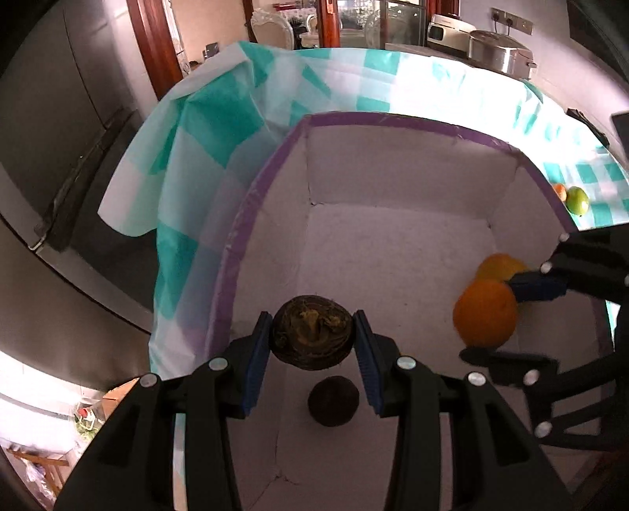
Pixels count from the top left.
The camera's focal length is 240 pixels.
I'd like to know the distance between pixel x=502, y=315 and pixel x=396, y=168. In mm, please.
Answer: 186 millimeters
What is the Euclidean distance between pixel x=343, y=280 and pixel x=420, y=346 (mm)?
Answer: 96 millimeters
What is the depth value of pixel x=502, y=315 (mm)?
Answer: 97 millimeters
Am I right that pixel x=411, y=123 is closer to the camera than pixel x=214, y=225, or not? Return a boolean.
Answer: false
Work out how much farther pixel x=396, y=168 lies from the camera than pixel x=420, y=346 does. In mm, please.
Answer: 43 millimeters
